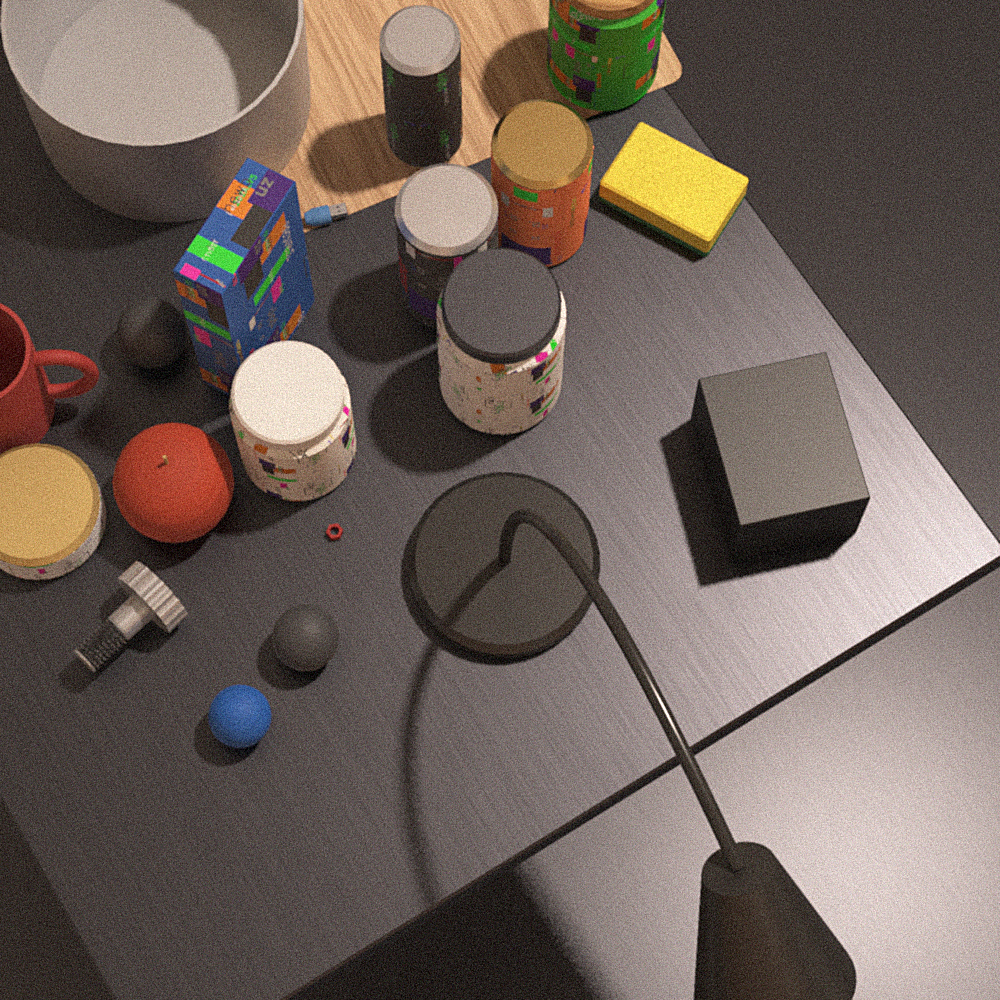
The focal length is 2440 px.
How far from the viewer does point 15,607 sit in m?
1.59

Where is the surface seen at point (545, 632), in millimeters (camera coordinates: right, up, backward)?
(29, -85, -1569)

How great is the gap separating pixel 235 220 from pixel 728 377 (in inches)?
13.09

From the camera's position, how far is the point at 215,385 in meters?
1.64

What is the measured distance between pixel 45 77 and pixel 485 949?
103.6 centimetres

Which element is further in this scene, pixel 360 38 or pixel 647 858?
pixel 647 858

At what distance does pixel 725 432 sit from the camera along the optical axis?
1.56 metres

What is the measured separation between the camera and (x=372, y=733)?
5.132 feet

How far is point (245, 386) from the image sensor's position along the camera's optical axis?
153.8cm

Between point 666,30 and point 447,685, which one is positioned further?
point 666,30

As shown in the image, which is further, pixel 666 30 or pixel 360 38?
pixel 666 30

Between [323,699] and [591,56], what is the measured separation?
468 mm

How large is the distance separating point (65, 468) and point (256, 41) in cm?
35.6

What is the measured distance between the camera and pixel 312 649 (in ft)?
5.07

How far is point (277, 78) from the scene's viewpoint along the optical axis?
159.9 centimetres

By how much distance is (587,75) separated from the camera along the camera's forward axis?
5.490 ft

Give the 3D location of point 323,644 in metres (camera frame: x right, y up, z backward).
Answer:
(-0.112, -0.091, -1.547)
